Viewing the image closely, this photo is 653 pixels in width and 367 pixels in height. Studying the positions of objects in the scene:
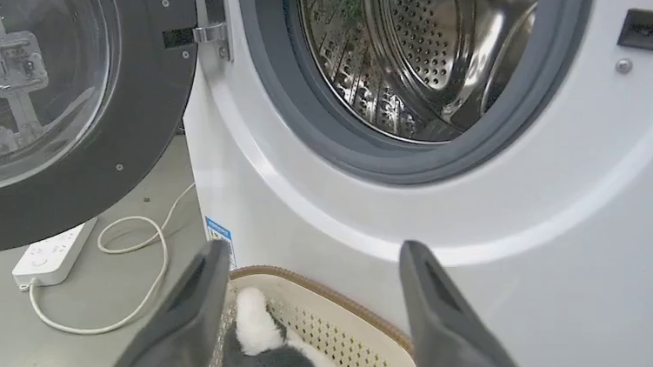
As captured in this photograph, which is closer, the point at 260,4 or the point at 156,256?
the point at 260,4

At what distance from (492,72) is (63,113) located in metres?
0.599

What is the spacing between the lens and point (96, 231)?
915 mm

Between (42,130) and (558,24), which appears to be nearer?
(558,24)

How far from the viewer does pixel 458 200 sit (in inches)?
15.27

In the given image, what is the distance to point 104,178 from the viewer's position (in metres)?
0.484

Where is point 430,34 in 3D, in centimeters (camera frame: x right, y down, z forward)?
(16.9, -24.2, 73.6)

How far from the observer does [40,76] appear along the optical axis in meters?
0.399

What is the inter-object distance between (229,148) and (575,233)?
40.8cm

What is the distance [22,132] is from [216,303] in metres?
0.420

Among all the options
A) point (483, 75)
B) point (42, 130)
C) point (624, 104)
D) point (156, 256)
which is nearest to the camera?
point (624, 104)

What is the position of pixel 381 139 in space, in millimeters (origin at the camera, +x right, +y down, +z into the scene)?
(57, -45, 459)

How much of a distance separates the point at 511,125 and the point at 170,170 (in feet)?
3.324

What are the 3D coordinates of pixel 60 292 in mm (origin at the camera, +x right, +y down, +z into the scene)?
(-493, 200, 741)

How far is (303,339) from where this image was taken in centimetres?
57.6

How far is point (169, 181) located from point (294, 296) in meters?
0.692

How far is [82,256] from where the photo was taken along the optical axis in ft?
2.757

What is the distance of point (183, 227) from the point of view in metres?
0.919

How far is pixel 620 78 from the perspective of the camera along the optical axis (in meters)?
0.280

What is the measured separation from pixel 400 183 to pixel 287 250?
0.687ft

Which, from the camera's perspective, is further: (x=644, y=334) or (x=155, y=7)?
(x=155, y=7)

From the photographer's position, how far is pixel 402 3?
2.390ft

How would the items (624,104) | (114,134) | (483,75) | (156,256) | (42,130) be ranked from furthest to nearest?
(156,256), (483,75), (114,134), (42,130), (624,104)
